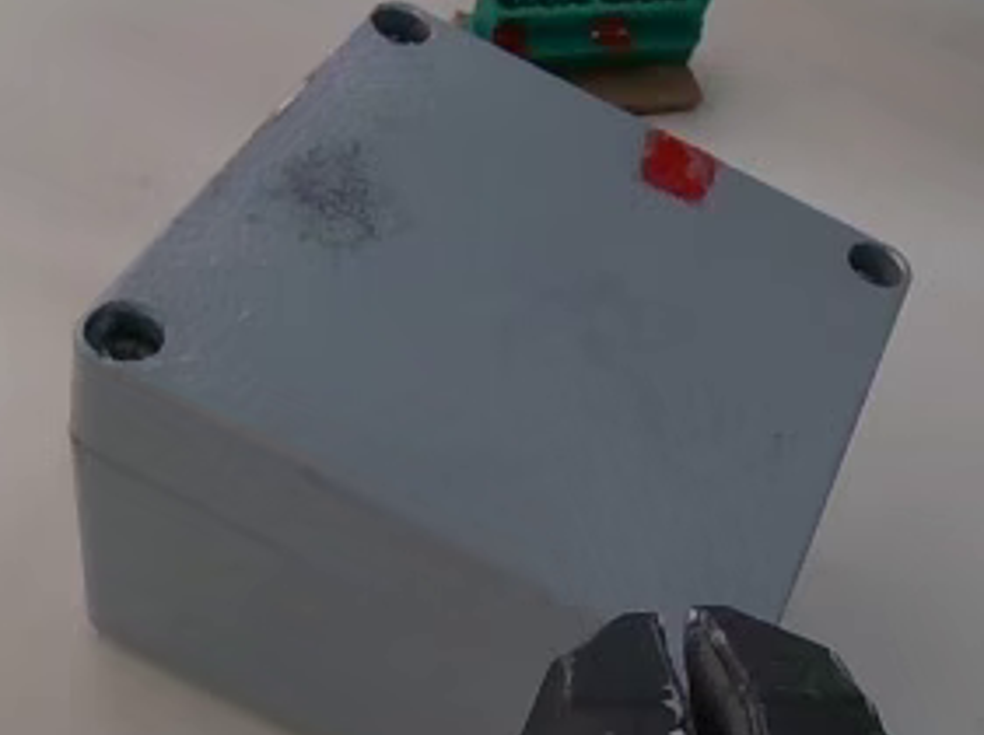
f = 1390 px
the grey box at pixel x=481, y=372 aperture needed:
0.076 m
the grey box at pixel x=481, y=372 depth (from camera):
0.148 m
